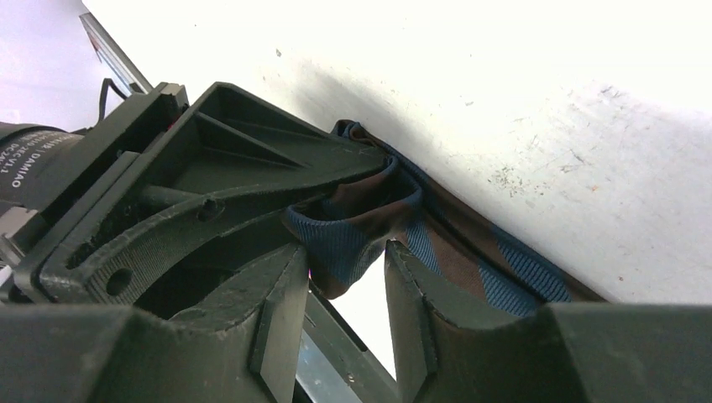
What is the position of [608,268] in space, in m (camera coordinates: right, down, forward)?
(0.080, 0.021, 0.113)

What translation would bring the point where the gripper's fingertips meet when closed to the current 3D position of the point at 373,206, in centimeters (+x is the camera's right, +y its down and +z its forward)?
(1.2, -1.6, 0.9)

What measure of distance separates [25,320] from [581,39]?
11.4 centimetres

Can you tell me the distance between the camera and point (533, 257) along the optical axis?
0.423 feet

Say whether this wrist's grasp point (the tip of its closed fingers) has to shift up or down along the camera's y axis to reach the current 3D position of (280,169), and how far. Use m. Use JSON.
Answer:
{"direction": "up", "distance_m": 0.031}

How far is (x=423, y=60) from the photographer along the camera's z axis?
12.8 cm

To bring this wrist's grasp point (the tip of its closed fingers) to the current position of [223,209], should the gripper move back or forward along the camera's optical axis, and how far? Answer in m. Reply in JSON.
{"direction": "back", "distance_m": 0.027}

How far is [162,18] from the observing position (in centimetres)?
31.4

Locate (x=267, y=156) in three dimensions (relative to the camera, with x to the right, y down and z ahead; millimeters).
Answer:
(-35, -18, 148)

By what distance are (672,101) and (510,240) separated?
66 mm

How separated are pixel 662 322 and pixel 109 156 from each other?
145 millimetres

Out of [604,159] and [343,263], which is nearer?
[604,159]

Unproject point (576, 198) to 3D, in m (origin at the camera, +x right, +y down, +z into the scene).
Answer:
(0.068, -0.001, 0.110)

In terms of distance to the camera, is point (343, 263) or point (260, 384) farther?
point (343, 263)

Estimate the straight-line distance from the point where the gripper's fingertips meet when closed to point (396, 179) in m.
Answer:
0.037

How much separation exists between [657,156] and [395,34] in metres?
0.088

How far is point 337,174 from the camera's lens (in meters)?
0.150

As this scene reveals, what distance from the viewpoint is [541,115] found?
0.347ft

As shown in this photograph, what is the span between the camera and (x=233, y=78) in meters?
0.262

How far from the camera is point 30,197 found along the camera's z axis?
4.03 inches

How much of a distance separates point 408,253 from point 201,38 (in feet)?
0.789

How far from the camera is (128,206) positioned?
109 mm

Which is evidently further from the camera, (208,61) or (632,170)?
(208,61)

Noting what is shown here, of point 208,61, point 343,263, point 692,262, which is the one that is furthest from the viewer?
point 208,61

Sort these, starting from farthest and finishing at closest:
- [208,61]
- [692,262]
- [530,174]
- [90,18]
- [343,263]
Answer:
[90,18]
[208,61]
[343,263]
[530,174]
[692,262]

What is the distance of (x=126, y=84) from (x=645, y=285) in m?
0.704

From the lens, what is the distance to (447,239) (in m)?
0.155
